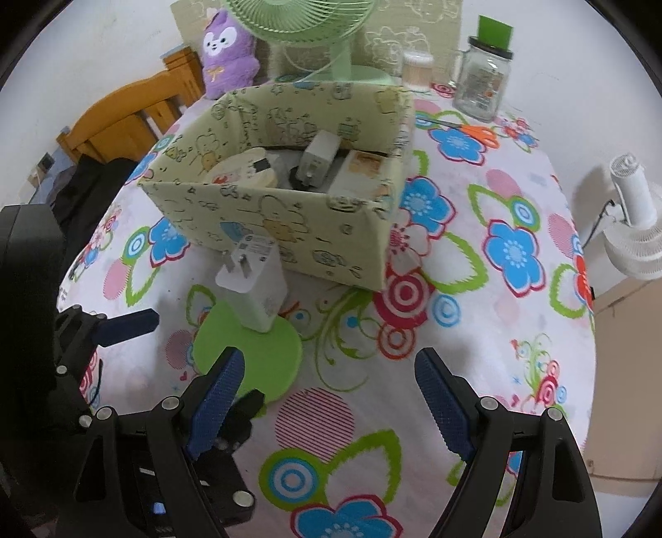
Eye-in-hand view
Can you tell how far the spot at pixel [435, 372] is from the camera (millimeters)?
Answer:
91
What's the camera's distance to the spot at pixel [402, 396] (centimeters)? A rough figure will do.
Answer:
17
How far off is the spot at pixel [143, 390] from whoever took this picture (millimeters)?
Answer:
184
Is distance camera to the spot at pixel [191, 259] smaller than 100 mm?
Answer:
no
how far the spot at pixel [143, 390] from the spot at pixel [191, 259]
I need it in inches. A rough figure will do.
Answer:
6
